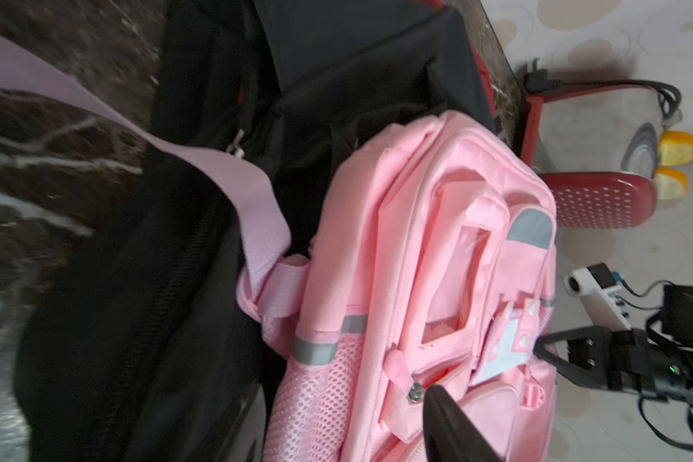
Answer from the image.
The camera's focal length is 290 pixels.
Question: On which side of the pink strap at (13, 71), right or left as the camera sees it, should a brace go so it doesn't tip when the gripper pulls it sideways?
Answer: Right

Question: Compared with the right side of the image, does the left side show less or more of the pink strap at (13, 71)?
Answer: More

